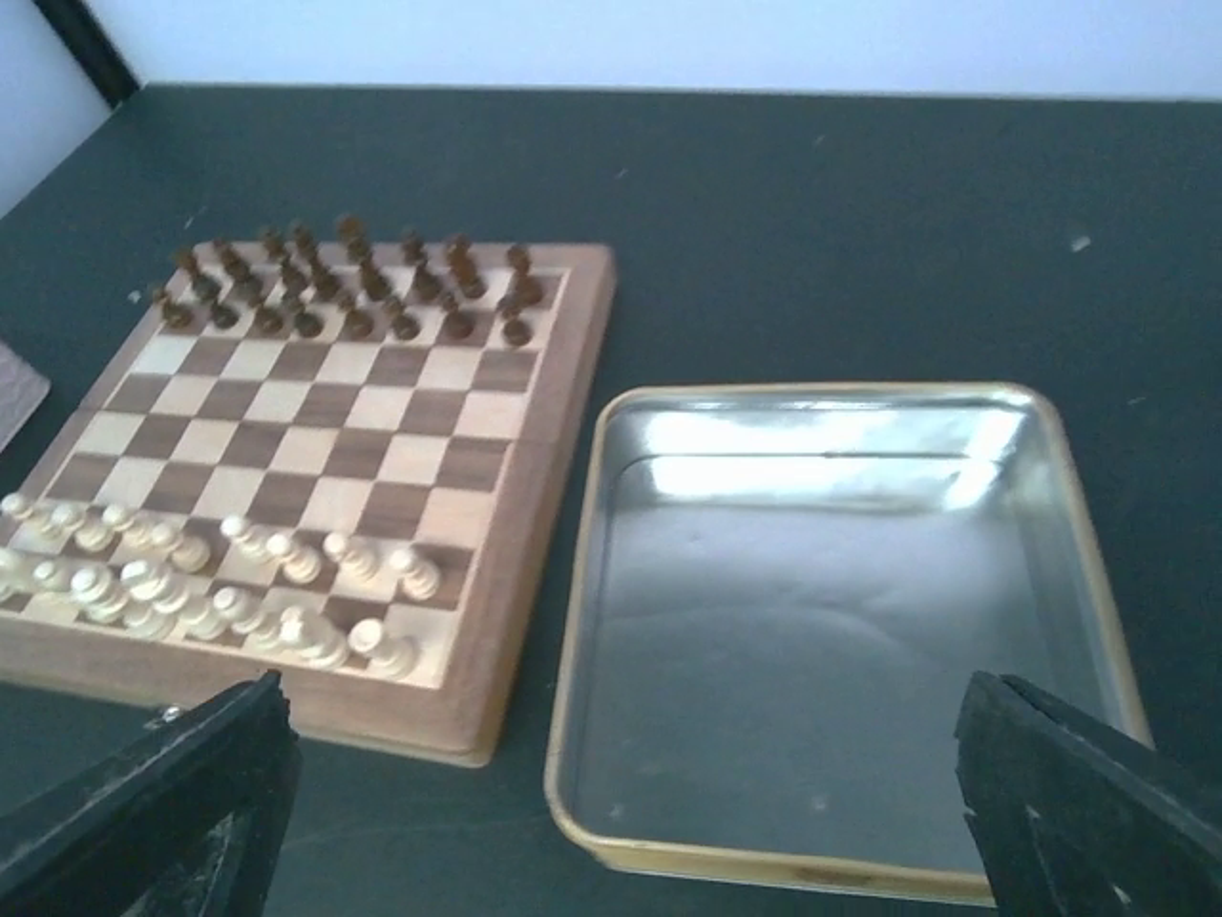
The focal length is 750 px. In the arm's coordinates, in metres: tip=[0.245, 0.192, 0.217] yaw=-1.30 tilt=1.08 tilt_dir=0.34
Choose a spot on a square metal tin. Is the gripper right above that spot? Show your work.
Square metal tin: at (821, 631)
Spot straight below the gripper: (699, 896)
Offset right in the image ≈ 0.056 m
Offset up in the image ≈ 0.096 m
Image right, in the arm's axes = (cos(yaw), sin(yaw)) = (cos(-1.30), sin(-1.30)) = (0.267, -0.964)
Image up, in the arm's axes = (-sin(yaw), cos(yaw)) = (0.964, 0.267)
Move = offset right × image right + offset up × image up = 0.056 × (0.267, -0.964) + 0.096 × (0.964, 0.267) = (0.107, -0.028) m
Goal = tip + move = (0.245, 0.192) + (0.107, -0.028) = (0.352, 0.164) m
Length of the move = √(0.107² + (-0.028)²) = 0.111 m
Lined up (within 0.02 m)? 0.111 ≥ 0.02, so no
